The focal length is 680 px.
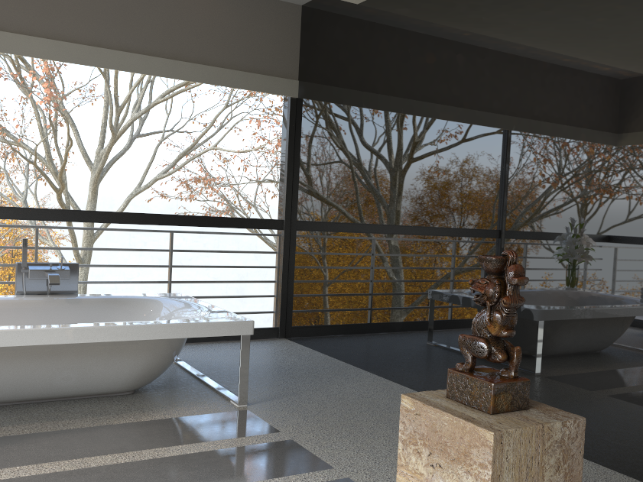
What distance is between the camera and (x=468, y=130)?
4.12m

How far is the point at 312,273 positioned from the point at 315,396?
1695mm

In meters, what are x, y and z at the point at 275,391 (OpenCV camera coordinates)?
(-0.29, 0.96, 4.32)

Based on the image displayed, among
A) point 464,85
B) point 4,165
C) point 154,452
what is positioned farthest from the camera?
point 4,165

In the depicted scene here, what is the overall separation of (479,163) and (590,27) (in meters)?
0.98

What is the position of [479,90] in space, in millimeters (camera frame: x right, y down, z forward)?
(945, -899, 4041)

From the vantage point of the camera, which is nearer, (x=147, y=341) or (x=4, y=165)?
(x=147, y=341)

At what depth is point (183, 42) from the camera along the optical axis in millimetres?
5567

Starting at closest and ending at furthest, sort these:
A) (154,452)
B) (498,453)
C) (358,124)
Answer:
(498,453) → (154,452) → (358,124)

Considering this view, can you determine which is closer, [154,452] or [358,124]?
[154,452]

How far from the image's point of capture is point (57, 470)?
288 centimetres

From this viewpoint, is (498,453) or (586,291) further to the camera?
(586,291)

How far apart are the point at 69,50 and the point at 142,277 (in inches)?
106

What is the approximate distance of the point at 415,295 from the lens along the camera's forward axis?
4.53m

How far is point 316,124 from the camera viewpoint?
578 centimetres

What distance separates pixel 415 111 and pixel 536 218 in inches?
52.1

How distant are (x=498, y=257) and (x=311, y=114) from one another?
4.39 meters

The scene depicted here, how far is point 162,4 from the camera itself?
215 inches

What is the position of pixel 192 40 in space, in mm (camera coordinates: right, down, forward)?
(-1058, -1647, 5602)

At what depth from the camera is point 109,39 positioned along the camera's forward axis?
5285mm

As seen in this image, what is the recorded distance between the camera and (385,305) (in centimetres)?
482

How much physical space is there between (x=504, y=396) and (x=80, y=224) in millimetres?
6020

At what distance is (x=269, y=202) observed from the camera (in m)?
8.20
